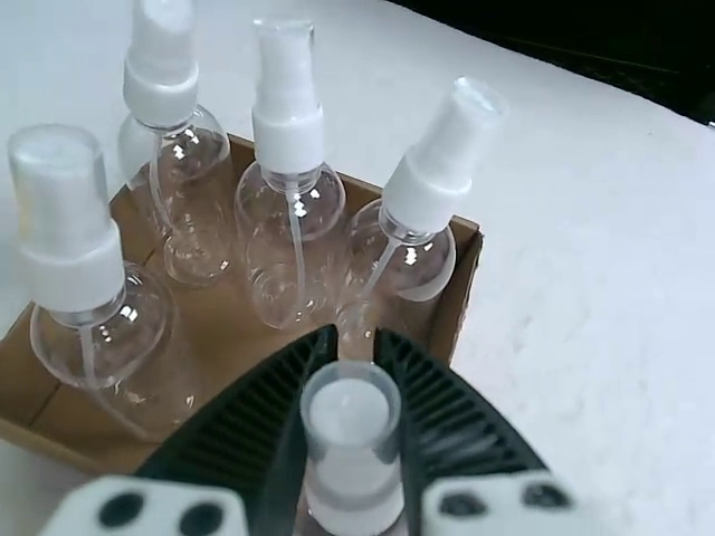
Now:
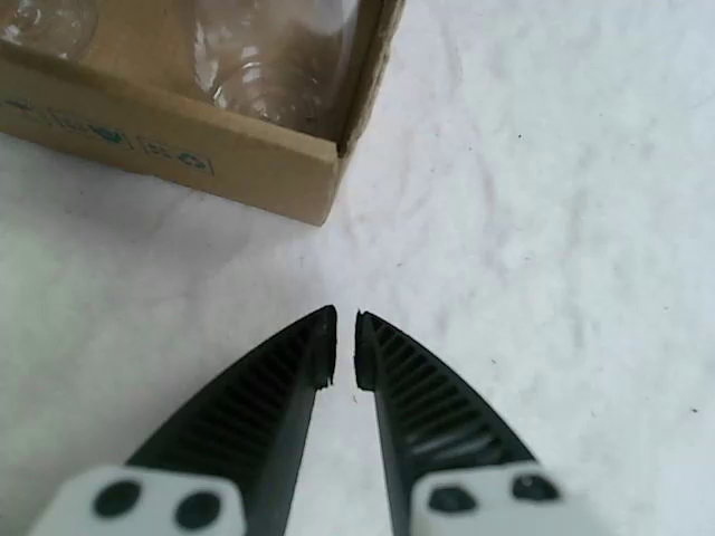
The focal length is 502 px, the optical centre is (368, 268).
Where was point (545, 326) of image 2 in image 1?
out of view
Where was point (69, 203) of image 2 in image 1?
hidden
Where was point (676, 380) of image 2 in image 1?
out of view
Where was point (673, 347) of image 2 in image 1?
out of view
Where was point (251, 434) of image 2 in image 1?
on the gripper
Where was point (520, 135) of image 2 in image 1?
hidden
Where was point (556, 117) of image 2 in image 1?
[546, 451]
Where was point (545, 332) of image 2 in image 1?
out of view
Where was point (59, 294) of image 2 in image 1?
out of view
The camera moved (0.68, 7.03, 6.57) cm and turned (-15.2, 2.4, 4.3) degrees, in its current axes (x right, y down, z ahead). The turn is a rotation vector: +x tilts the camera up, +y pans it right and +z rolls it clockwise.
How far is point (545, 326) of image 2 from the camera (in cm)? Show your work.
Same point in image 1: out of view, so can't triangulate
Depth by eye ≈ 16.9 cm
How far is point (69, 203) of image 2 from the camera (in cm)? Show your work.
Same point in image 1: hidden, so can't triangulate
Depth by eye ≈ 15.5 cm
